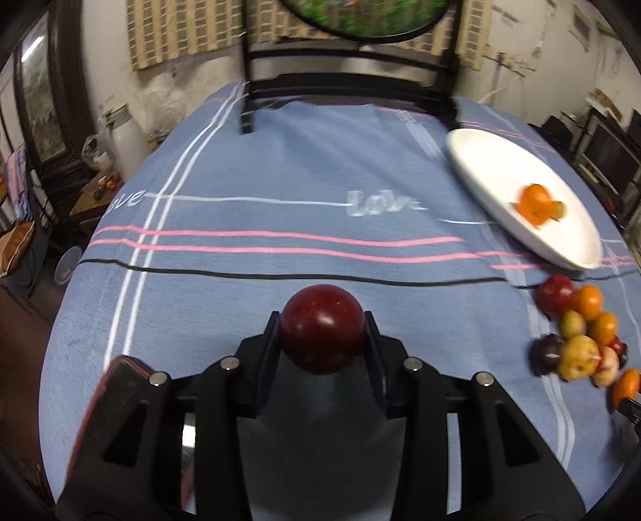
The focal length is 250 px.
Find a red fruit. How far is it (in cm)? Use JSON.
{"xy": [321, 328], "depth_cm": 9.2}
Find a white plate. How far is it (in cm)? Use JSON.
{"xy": [495, 169], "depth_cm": 26.0}
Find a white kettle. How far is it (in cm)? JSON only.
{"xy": [130, 150], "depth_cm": 55.2}
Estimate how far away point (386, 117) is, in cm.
33.2
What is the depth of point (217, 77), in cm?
76.8
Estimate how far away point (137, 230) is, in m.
0.162
